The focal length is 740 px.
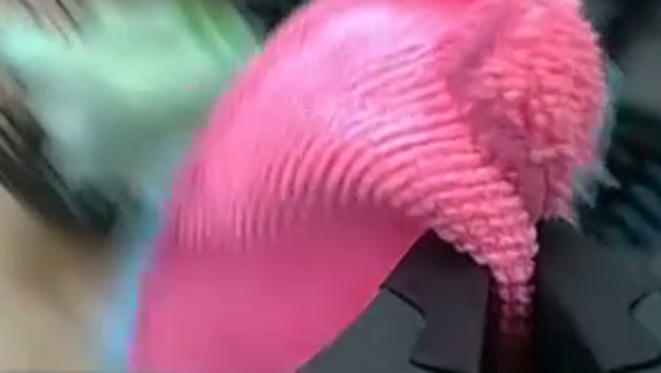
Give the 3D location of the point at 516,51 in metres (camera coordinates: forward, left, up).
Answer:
(0.091, -0.024, 0.017)

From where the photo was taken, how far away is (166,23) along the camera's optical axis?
0.61 meters

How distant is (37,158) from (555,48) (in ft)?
1.72

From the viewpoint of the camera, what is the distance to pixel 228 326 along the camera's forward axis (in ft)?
0.38

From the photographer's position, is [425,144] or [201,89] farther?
[201,89]

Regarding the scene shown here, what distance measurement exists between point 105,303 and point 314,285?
1.699 ft

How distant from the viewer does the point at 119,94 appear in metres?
0.55

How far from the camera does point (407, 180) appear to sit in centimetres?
8.6

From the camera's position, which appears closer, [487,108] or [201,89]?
[487,108]

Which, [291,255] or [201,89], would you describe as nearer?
[291,255]

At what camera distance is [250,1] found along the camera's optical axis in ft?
2.66

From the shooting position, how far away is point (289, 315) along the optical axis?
0.10m

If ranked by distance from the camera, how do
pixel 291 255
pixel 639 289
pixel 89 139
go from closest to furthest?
pixel 639 289 → pixel 291 255 → pixel 89 139

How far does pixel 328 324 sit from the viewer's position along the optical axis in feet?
0.33

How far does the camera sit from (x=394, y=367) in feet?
0.20

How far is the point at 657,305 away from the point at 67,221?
0.59 meters

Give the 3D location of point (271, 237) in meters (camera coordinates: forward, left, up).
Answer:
(0.106, 0.008, -0.007)

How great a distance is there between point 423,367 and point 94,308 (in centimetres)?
55.8

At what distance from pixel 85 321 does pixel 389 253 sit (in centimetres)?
52.3

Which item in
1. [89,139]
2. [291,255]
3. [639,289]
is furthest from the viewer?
[89,139]

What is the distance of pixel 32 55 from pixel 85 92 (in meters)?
0.05

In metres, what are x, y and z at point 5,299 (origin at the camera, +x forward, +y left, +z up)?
(0.572, 0.229, -0.078)

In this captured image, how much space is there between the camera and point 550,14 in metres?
0.10
